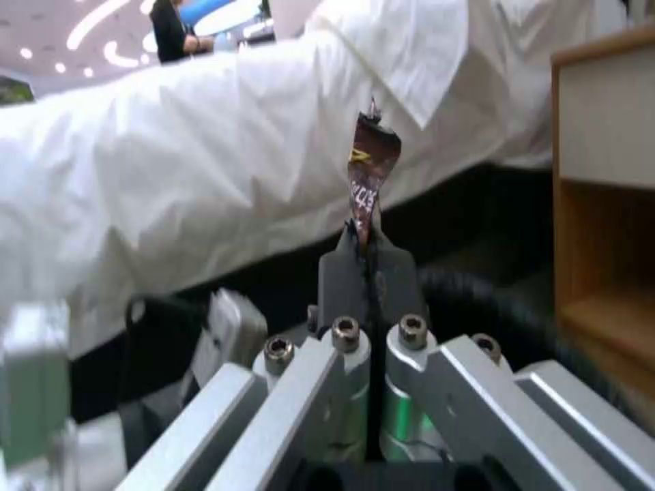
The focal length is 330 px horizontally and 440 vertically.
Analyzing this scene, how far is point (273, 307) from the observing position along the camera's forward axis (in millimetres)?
594

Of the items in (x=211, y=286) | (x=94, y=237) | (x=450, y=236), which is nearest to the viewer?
(x=94, y=237)

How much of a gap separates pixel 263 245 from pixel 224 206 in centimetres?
8.5

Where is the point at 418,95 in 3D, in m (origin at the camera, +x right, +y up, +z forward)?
(0.134, 0.168, 0.495)

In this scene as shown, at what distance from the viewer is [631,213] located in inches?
26.36

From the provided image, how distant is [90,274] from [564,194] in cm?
78.2

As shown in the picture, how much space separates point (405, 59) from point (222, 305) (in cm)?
40.4

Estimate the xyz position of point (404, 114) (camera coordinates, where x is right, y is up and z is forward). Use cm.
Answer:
(11.9, 15.4, 52.1)

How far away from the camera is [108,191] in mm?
417

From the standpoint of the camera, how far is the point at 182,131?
0.443 m

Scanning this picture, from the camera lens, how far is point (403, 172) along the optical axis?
564 mm

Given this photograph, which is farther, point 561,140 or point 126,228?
point 561,140

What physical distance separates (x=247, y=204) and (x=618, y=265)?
0.747 meters

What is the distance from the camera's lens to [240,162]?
468 millimetres

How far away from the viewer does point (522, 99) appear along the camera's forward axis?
2.128 ft

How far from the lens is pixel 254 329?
0.766ft

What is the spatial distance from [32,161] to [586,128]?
79.6cm

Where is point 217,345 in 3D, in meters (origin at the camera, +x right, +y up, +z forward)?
(-0.078, -0.052, 0.233)

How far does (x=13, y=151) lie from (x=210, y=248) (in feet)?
0.780

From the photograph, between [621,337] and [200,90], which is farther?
[621,337]

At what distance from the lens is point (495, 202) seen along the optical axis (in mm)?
731

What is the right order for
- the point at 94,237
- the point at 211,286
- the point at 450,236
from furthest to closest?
the point at 450,236
the point at 211,286
the point at 94,237

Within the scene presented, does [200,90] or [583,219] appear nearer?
[200,90]
